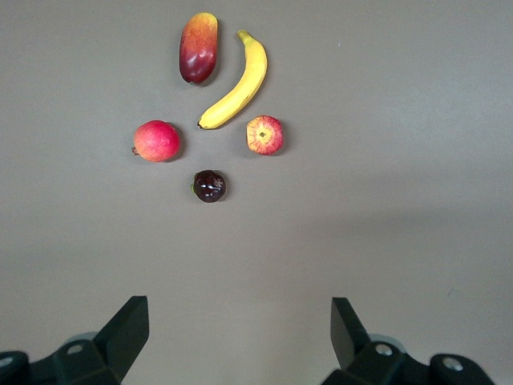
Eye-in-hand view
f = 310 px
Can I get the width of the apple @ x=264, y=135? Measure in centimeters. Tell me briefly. Something like 5.9 cm.
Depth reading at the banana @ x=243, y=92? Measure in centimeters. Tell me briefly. 55.0 cm from the camera.
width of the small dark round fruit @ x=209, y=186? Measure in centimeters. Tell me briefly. Just about 6.0 cm.
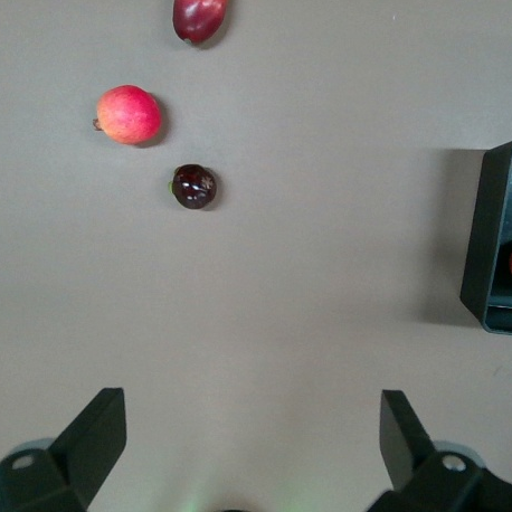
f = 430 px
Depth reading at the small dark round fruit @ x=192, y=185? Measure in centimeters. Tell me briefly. 57.3 cm from the camera.
